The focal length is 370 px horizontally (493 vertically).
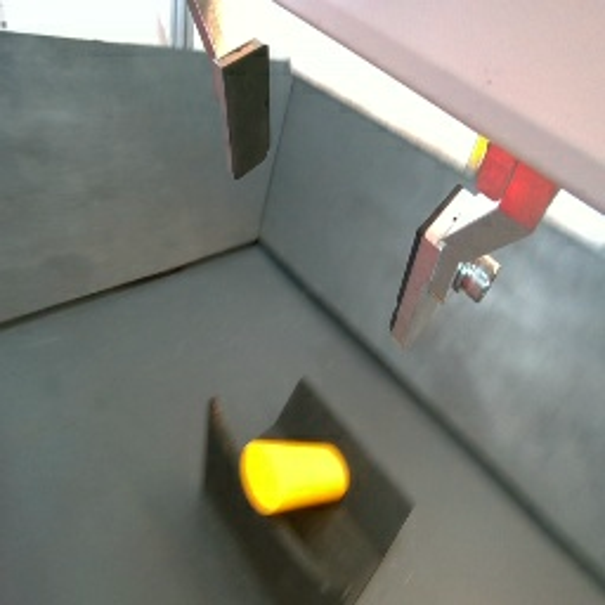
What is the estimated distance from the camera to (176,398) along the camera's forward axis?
0.333 metres

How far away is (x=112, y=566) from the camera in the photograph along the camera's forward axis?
0.781ft

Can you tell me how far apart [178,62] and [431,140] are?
36.7 cm

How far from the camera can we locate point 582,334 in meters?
0.356

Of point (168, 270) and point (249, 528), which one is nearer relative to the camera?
point (249, 528)

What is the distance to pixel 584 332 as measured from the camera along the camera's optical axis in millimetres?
355

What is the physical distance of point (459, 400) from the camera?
1.238ft

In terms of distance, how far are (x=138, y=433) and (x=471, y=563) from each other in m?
0.281

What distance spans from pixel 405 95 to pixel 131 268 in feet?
1.428

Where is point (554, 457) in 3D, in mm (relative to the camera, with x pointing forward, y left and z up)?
(337, -238, -105)

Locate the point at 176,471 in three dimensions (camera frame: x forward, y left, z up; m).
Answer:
(0.290, 0.094, -0.098)

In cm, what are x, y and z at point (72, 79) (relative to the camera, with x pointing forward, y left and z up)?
(38.7, 23.6, 17.9)

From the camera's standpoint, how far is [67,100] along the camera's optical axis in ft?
1.252

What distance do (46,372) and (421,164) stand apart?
1.458ft

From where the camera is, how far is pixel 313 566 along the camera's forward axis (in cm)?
20.2

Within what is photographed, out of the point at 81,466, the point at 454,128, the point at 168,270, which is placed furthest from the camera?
the point at 454,128

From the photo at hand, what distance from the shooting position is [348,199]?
492 mm

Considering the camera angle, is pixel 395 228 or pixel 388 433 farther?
pixel 395 228

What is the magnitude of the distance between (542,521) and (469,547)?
0.277 feet

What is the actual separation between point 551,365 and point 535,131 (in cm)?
37.0

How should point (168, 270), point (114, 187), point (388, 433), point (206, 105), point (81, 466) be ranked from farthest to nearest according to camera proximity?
point (206, 105)
point (168, 270)
point (114, 187)
point (388, 433)
point (81, 466)

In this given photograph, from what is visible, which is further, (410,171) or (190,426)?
(410,171)

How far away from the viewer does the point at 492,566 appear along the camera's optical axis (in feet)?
0.969
